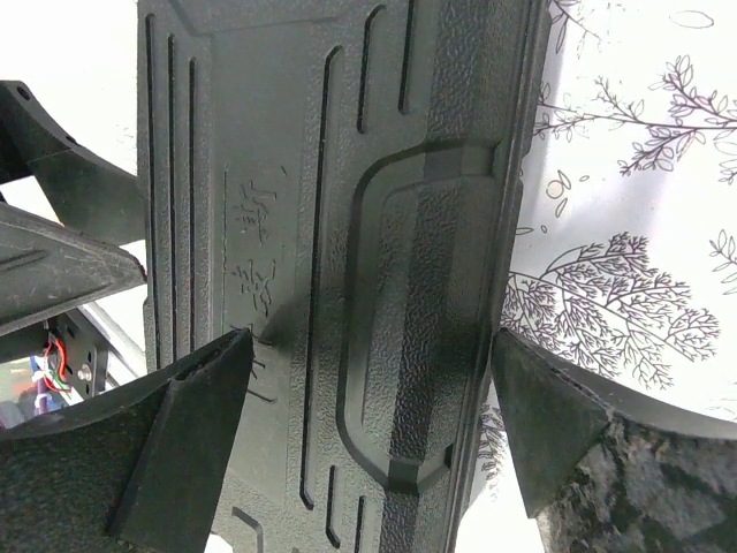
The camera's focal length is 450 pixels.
### the depth at the spot at (324, 292)?
1) 22.3 cm 2) 13.2 cm
2

### In this image, which is closer: the spot at (310, 457) or the spot at (35, 188)?
1) the spot at (35, 188) 2) the spot at (310, 457)
2

### What's the length of the vector from the spot at (260, 138) to the spot at (35, 188)?
1) 83.9 cm 2) 124.3 cm 3) 56.7 cm 4) 38.3 cm
4

### Is the spot at (703, 339) nearer than 20 cm to the camera or not?
1) Yes 2) No
1

### Give me the depth of the spot at (346, 235).
1) 12.4 cm 2) 22.4 cm 3) 40.5 cm
1

### Kindly provide the distance between the spot at (562, 81) and the spot at (324, 292).
1) 10.5 cm 2) 17.3 cm
1

